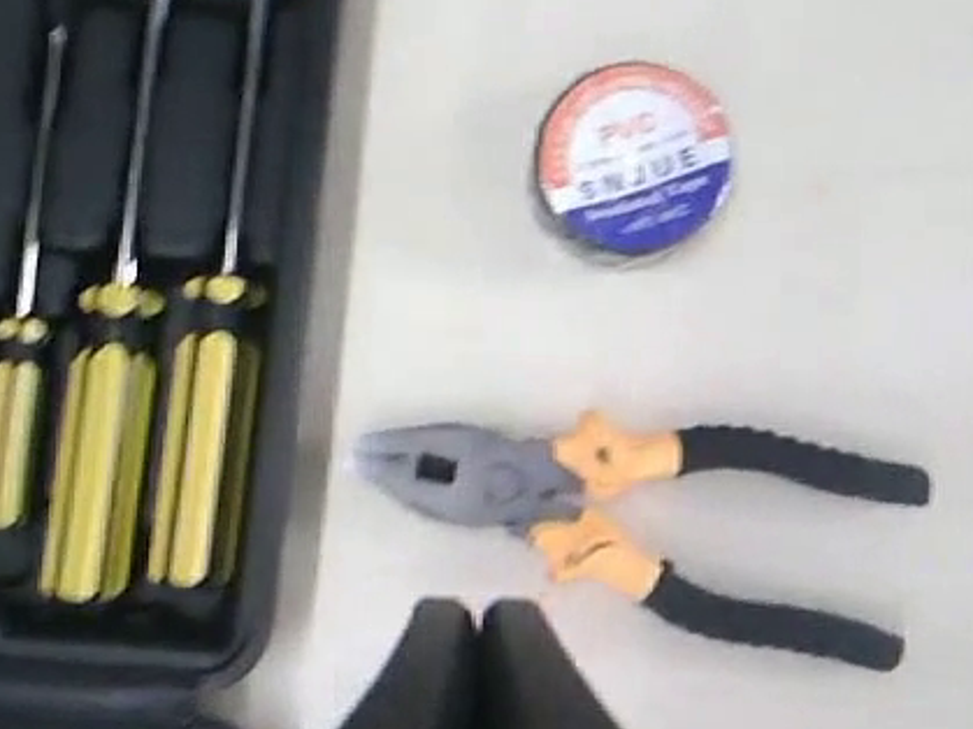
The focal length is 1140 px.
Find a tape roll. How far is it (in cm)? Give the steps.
Position in the image: (632, 159)
Opposite edges: (535, 159), (734, 159)
Apparent span = 734 - 535 = 199 px
Real span ~ 5.2 cm
Depth = focal length * real span / apparent span = 1140 * 5.2 / 199 = 29.8 cm
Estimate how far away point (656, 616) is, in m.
0.304
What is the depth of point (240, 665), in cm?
28.1
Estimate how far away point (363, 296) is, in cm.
31.6
